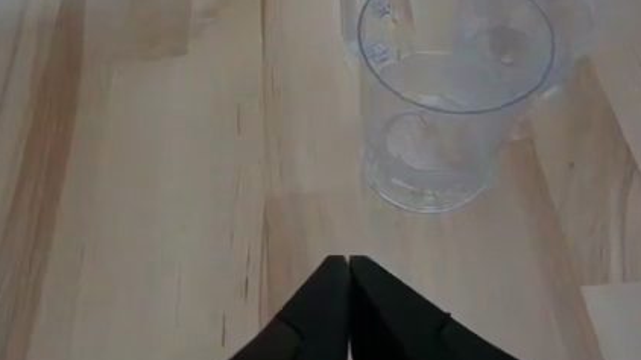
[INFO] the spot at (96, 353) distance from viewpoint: 22 cm.
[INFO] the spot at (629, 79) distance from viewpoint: 27 cm.
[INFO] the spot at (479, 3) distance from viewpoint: 31 cm.
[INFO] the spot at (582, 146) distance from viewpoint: 25 cm.
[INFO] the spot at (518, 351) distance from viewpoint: 21 cm.
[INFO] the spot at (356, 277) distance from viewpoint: 9 cm.
